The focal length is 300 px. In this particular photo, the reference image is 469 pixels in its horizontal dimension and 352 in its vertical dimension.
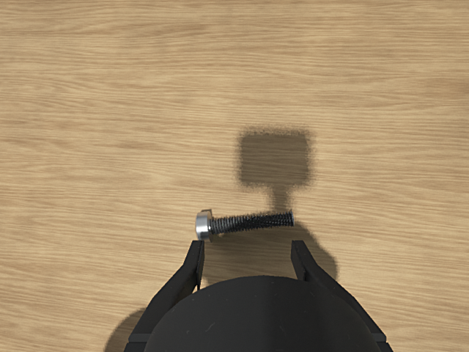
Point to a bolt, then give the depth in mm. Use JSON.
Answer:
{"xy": [238, 224], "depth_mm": 214}

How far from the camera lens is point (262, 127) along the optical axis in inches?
9.60

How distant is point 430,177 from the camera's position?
221mm

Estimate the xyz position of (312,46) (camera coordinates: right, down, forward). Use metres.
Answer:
(0.065, -0.109, 0.254)

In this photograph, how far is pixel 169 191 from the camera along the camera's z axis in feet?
0.79

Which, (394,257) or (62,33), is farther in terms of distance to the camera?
(62,33)

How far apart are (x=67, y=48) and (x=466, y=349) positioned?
1.289 feet

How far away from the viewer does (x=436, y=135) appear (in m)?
0.23

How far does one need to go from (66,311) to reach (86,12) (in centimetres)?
26.6

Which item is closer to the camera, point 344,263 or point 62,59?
point 344,263

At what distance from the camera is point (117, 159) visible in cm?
25.3

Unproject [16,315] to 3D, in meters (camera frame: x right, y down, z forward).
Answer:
(-0.169, 0.108, 0.235)

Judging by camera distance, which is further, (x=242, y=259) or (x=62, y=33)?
(x=62, y=33)

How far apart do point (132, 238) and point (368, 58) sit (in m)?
0.24

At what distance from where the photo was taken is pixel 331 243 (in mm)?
219

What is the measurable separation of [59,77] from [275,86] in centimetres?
19.6

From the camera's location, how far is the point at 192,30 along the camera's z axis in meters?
0.27

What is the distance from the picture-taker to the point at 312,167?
9.14 inches
